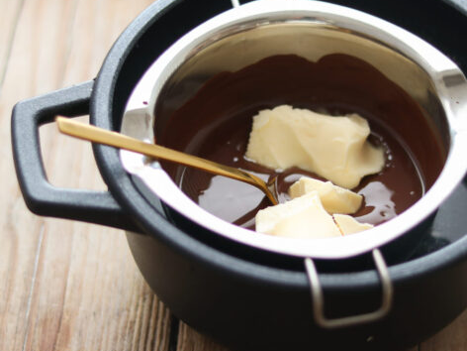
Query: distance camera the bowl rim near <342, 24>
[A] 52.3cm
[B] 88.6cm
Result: A
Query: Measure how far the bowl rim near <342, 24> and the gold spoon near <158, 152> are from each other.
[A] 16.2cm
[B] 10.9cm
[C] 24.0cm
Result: B
